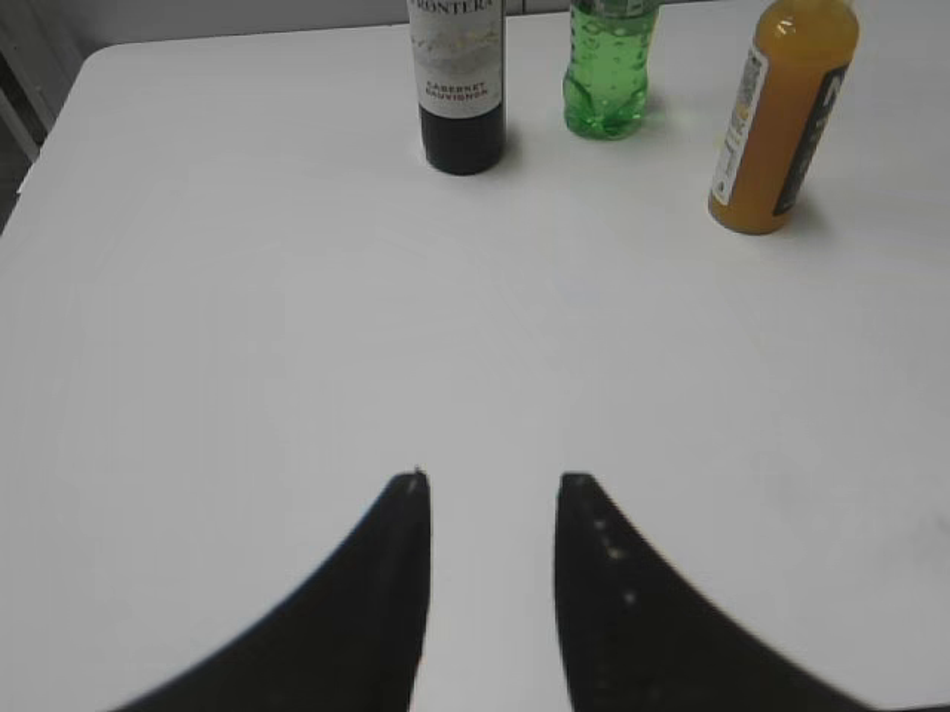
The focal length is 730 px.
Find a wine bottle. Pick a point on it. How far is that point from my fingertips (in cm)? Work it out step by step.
Where the fingertips would meet: at (492, 531), depth: about 12.0 cm
Wine bottle: at (457, 82), depth: about 48.9 cm
Forward = object depth - fingertip depth = 48.9 - 12.0 = 36.9 cm
Right of the fingertips: about -1.7 cm
Down from the fingertips: about -20.2 cm
Straight-line distance = sqrt(forward^2 + right^2 + down^2) = sqrt(36.9^2 + (-1.7)^2 + (-20.2)^2) = 42.1 cm
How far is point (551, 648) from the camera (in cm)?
32.5
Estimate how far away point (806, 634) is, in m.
0.322
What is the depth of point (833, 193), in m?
0.502
